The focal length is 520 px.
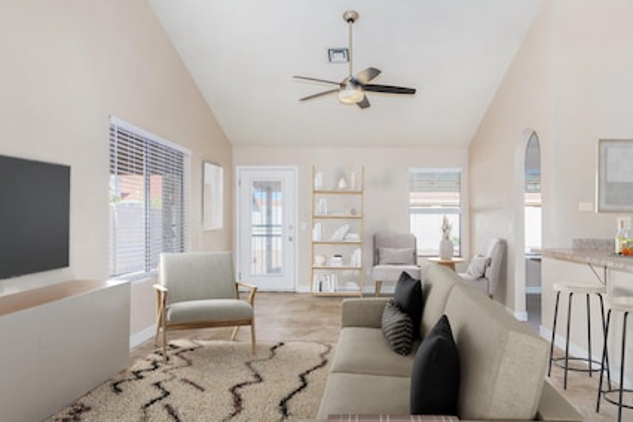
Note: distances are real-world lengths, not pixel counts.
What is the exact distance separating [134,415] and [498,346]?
92.3 inches

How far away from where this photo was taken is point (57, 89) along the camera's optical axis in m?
3.70

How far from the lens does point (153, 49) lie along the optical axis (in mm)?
5231

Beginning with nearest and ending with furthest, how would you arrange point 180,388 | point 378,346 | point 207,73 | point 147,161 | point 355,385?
point 355,385, point 378,346, point 180,388, point 147,161, point 207,73

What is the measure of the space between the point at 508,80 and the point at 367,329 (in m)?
3.80

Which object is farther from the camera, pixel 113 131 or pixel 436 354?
pixel 113 131

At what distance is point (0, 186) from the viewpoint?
3.14 metres

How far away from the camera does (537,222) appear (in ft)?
27.3

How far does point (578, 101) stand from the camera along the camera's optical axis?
14.7 ft

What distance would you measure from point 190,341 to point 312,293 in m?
2.89

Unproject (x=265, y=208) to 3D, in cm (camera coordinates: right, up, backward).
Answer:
(-78, 4, -814)

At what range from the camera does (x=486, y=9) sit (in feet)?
16.5

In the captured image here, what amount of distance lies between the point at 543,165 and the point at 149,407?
12.6 ft

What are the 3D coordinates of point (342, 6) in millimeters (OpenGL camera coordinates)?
(266, 2020, -5119)

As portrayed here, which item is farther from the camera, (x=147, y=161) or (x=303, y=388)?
(x=147, y=161)

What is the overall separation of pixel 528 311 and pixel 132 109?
503cm

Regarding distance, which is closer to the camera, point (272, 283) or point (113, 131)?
point (113, 131)

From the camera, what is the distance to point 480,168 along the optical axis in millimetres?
7074

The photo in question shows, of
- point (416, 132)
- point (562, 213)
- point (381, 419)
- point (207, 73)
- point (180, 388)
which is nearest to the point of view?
point (381, 419)

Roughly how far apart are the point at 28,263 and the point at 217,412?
1510 millimetres

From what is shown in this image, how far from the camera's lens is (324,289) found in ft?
24.8

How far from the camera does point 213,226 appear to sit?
281 inches

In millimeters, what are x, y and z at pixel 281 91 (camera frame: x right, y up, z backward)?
(-425, 1506, -6580)
